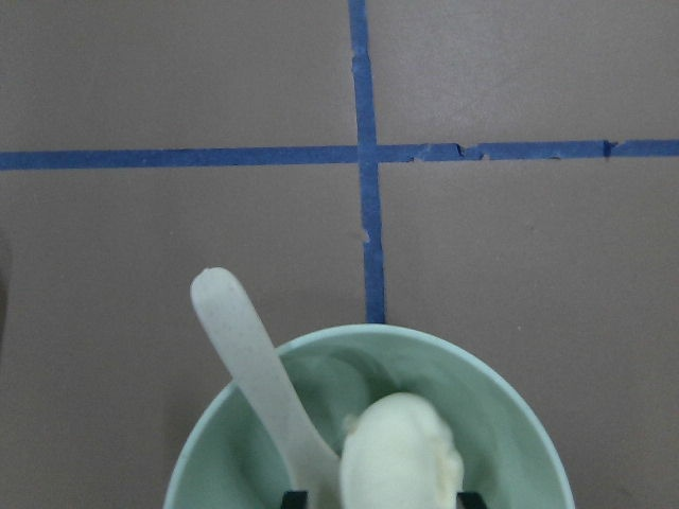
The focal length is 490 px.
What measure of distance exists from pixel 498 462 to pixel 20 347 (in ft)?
0.706

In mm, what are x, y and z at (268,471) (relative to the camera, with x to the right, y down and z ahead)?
(-29, 89, 200)

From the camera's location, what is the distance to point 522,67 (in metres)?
0.267

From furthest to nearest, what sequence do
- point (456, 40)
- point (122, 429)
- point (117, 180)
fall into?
point (456, 40) > point (117, 180) > point (122, 429)

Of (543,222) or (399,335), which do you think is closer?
(399,335)

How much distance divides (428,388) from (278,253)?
9.4 cm

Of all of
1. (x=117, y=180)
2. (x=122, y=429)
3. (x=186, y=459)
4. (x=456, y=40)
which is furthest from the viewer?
(x=456, y=40)

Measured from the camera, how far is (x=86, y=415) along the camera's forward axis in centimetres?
21.9

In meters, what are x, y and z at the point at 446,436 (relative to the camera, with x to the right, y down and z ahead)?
(0.038, 0.066, 0.176)

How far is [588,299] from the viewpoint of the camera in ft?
0.779

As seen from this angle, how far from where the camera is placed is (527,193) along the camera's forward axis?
0.250 metres

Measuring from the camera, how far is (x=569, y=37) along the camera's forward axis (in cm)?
27.3

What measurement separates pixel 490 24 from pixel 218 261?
0.198 metres

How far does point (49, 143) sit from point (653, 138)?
314mm

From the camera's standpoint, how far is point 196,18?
269mm

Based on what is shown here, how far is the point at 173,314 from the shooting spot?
0.755 ft

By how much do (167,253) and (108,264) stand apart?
2.8 cm

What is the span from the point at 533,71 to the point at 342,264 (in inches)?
5.91

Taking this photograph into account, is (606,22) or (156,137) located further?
(606,22)

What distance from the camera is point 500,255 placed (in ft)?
0.792

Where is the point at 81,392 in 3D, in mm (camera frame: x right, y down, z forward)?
(-117, 63, 221)

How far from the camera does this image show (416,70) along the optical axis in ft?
0.869

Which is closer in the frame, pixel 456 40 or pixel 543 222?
pixel 543 222
